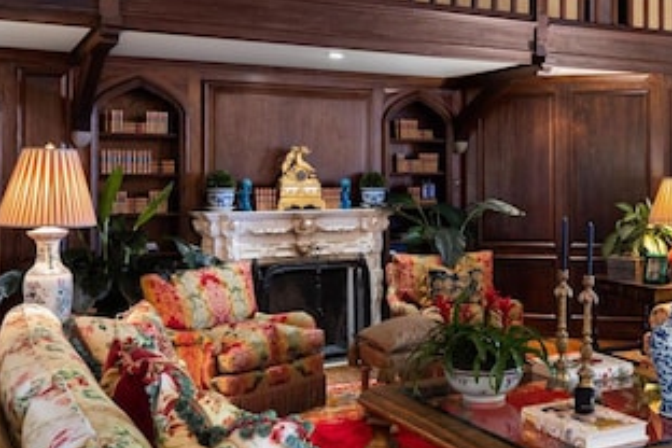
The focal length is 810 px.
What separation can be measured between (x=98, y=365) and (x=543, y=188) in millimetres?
4507

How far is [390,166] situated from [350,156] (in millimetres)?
429

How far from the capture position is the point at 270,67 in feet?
20.9

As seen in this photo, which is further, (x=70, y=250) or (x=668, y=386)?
(x=70, y=250)

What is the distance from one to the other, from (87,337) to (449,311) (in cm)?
225

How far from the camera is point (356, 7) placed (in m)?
5.02

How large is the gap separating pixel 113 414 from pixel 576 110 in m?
5.53

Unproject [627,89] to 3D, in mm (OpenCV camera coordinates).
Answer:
(2428, -1120, 6458)

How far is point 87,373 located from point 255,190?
13.9 ft

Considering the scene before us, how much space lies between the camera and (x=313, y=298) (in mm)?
6439

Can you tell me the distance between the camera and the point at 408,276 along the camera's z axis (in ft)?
18.1

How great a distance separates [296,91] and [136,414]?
4737 millimetres

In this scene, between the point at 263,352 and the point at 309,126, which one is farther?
the point at 309,126

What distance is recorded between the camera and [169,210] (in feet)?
20.6

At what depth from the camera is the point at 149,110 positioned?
6260 millimetres

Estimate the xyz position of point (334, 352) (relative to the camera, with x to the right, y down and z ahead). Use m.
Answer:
(0.01, 0.99, 6.41)

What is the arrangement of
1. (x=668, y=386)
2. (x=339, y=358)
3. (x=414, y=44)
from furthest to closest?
(x=339, y=358)
(x=414, y=44)
(x=668, y=386)

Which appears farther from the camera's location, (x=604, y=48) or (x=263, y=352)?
(x=604, y=48)

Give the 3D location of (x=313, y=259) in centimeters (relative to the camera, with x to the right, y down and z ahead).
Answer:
(-16, 27, 627)

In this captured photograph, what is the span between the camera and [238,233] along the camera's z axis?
6.01 metres

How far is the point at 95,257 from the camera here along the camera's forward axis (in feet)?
17.6

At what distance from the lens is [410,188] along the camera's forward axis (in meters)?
6.99

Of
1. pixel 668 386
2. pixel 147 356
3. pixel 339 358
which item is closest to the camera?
pixel 147 356
